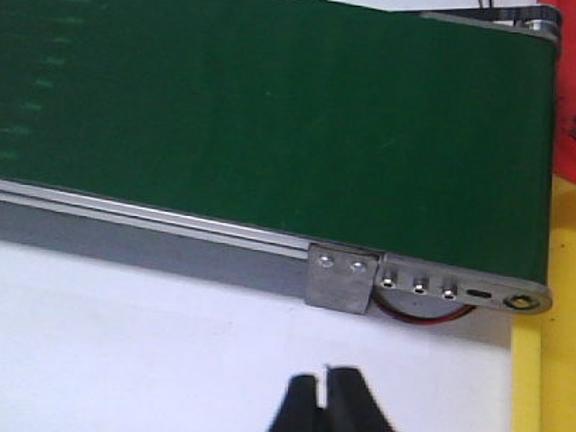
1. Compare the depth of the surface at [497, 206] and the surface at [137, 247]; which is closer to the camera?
surface at [497, 206]
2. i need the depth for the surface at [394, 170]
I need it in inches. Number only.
13.3
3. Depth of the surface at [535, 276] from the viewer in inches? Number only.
12.3
